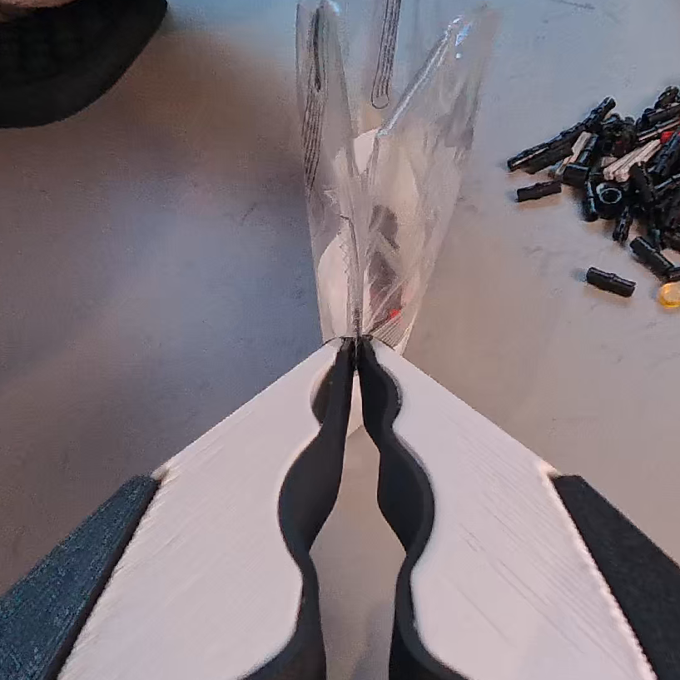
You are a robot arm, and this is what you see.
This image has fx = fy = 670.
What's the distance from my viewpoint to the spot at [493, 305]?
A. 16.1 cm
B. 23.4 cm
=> B.
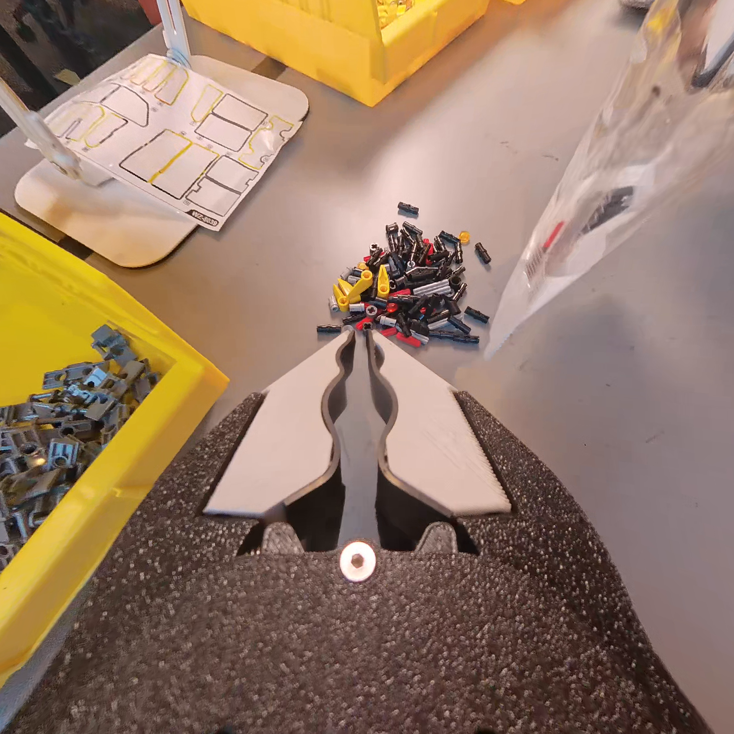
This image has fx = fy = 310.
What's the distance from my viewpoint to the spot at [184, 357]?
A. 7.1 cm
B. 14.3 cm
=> B.
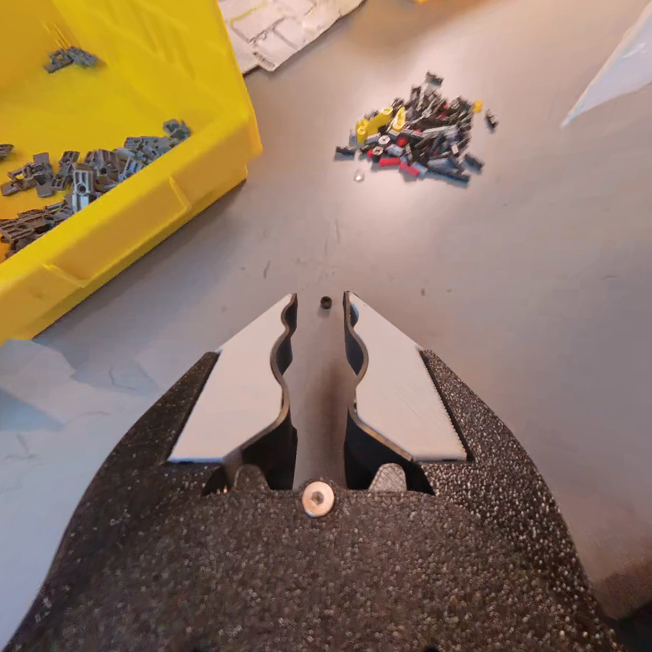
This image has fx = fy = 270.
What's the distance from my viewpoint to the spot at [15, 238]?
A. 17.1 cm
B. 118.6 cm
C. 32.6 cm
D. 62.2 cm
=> A.
